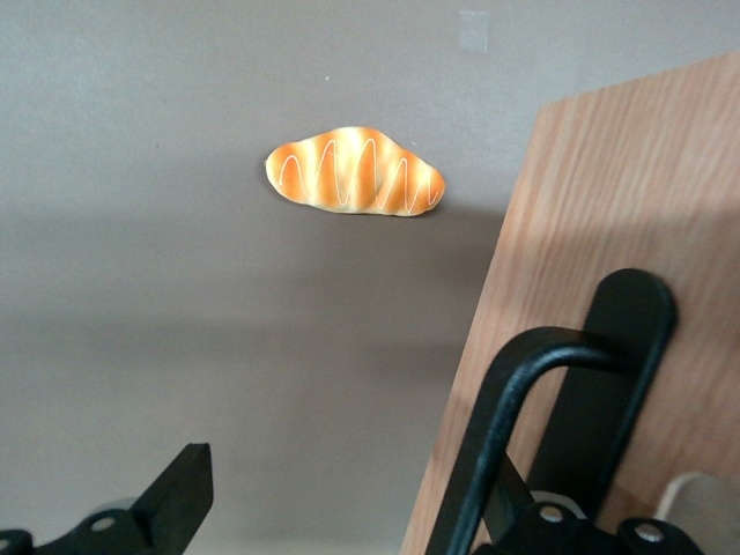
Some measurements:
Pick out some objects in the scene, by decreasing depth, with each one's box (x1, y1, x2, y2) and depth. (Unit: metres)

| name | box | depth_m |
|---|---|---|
| orange bread toy | [266, 127, 445, 216] | 0.316 |
| wooden door | [402, 52, 740, 555] | 0.139 |

